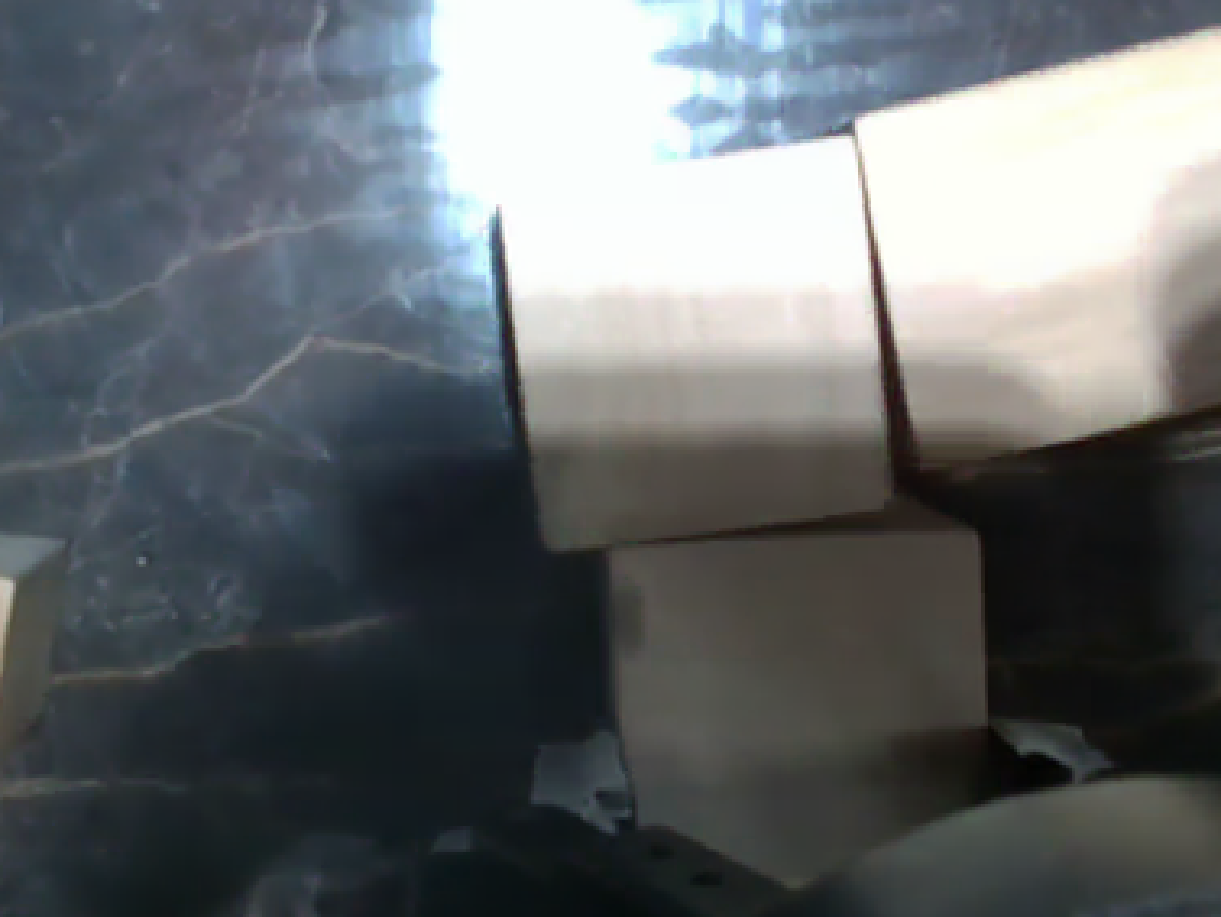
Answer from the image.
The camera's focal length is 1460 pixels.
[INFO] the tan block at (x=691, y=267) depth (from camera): 0.193 meters.
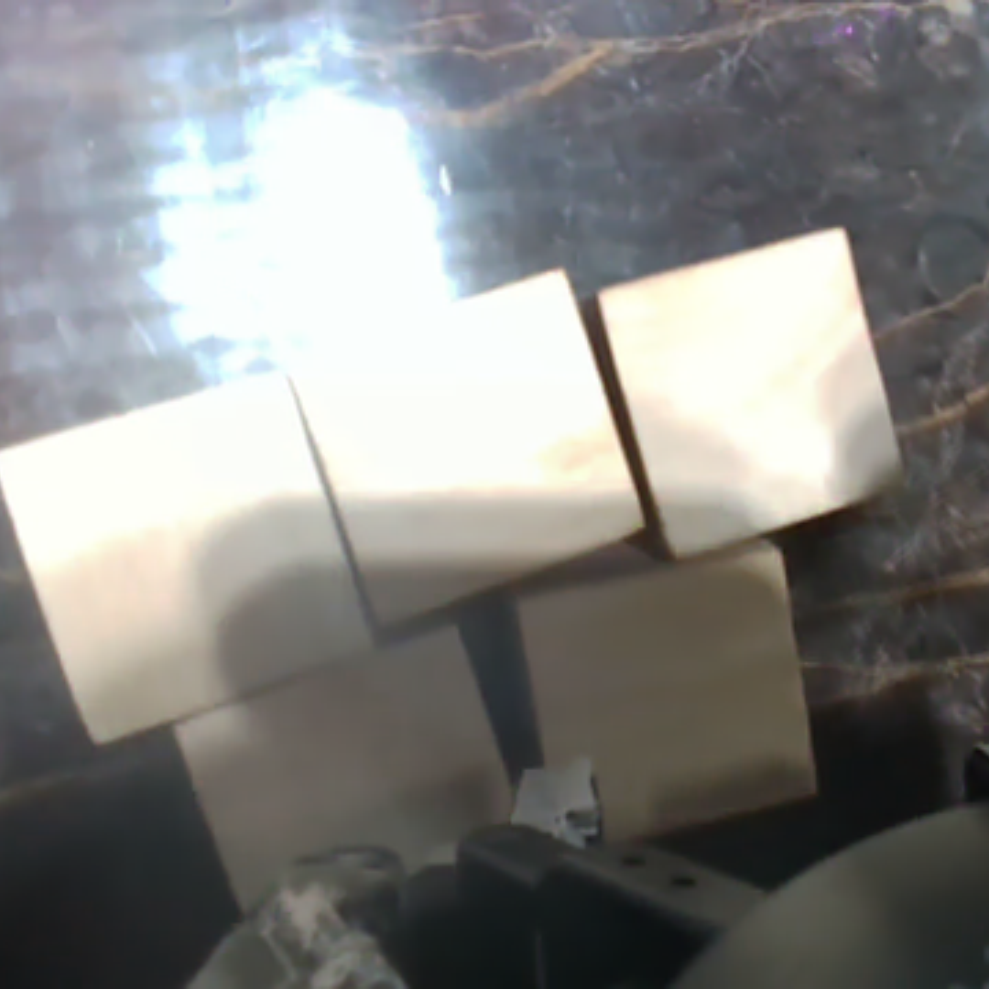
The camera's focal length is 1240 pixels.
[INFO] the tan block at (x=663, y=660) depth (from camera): 0.222 meters.
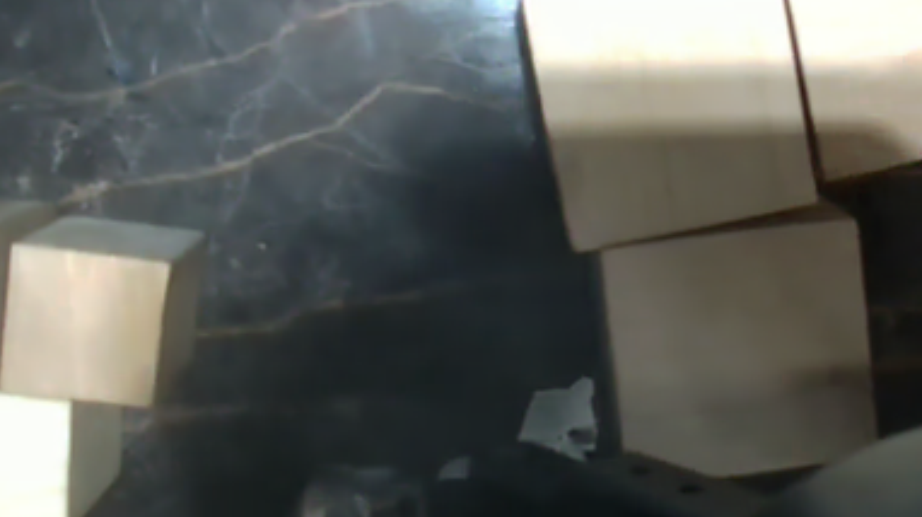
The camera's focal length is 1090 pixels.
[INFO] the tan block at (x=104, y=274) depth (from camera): 0.218 meters.
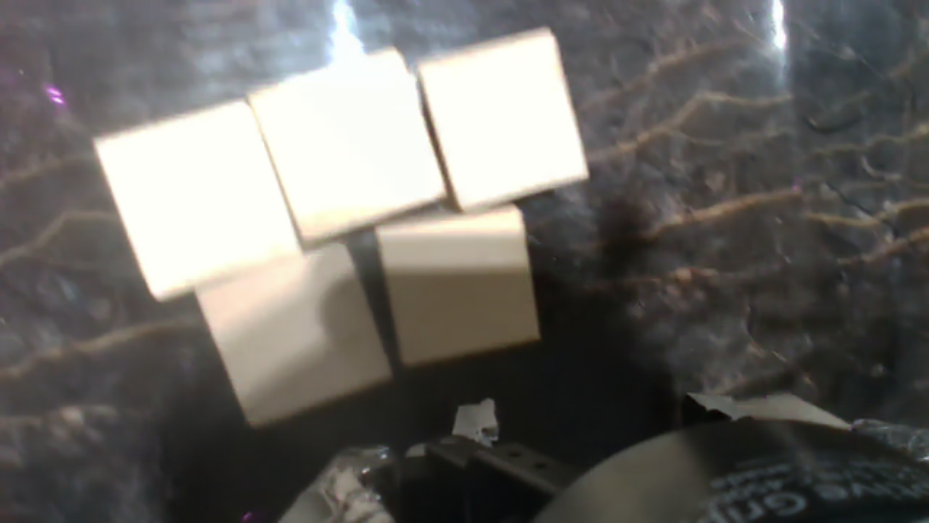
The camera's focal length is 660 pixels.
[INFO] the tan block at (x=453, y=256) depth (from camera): 0.224 meters.
